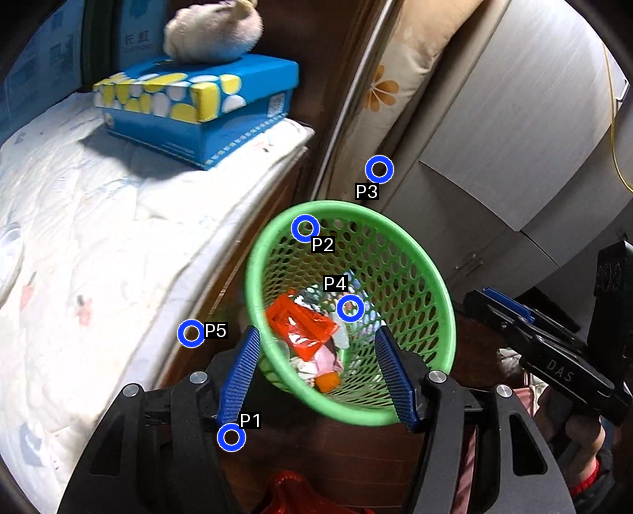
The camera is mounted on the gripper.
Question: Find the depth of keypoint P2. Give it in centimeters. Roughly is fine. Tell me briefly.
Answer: It's 31 cm away.

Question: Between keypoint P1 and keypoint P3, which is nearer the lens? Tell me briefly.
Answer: Keypoint P1, I think.

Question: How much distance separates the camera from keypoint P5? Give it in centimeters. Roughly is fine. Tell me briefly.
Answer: Looks like 18 cm.

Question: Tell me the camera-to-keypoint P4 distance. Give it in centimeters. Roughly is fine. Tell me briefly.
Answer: 46 cm or so.

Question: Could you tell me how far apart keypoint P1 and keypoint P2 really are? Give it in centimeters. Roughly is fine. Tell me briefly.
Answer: Looks like 61 cm.

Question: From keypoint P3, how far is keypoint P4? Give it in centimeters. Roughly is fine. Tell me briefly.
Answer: Best guess: 58 cm.

